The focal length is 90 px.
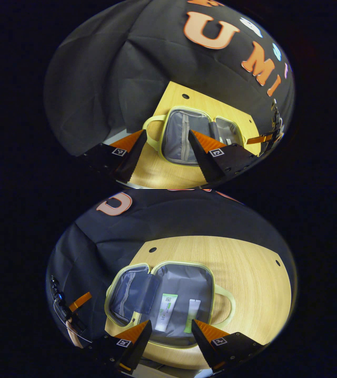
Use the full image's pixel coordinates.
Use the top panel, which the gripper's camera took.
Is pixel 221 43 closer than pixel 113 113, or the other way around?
pixel 221 43

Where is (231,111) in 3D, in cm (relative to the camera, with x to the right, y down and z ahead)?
(56.6, 15.6, 58.8)

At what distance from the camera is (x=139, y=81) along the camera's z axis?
0.675 meters

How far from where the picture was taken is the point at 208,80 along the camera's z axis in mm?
597

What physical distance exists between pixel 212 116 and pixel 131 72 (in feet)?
2.319

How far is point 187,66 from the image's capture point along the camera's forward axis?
22.52 inches

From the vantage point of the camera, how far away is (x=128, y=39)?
1.415ft

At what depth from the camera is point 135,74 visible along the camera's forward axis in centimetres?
63.0

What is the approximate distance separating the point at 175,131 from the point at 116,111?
73.5 cm

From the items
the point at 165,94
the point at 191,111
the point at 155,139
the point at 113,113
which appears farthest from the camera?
the point at 113,113

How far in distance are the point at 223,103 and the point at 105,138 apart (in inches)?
59.88

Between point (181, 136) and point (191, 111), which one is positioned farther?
point (191, 111)

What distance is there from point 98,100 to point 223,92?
1041 mm

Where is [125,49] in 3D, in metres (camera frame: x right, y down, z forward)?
(-0.322, -0.399, 0.476)

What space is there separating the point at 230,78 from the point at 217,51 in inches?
10.57

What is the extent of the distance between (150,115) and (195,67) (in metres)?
0.687

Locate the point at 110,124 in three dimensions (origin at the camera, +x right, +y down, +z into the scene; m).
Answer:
(-0.689, 0.391, 0.781)

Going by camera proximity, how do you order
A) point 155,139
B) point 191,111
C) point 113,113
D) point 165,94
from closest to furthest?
point 155,139
point 191,111
point 165,94
point 113,113

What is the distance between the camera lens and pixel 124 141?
9.3 centimetres

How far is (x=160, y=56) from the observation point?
0.552 m

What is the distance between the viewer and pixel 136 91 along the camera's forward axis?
2.317ft

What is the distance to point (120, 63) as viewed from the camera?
533 millimetres

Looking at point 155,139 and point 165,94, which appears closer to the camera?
point 155,139
